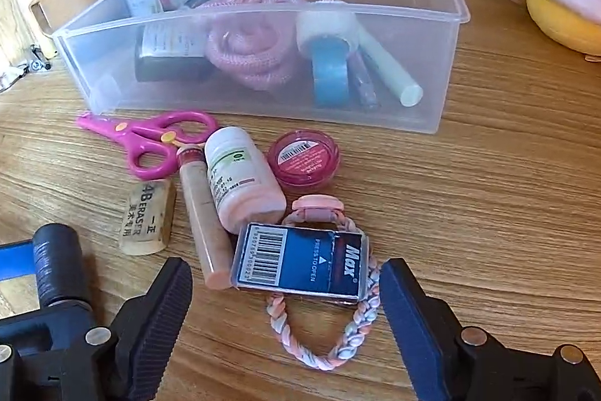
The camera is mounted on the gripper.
Input: If the image were wrongly displayed as its mirror image, which way would one look from the eraser @ (146,218) to find the white pill bottle @ (241,178), left or right?
A. right
B. left
Output: B
Input: Hauling the white pill bottle @ (241,178) over to the eraser @ (146,218), which side of the white pill bottle @ (241,178) is the trailing side, left or right?
A. left
B. right
Output: B
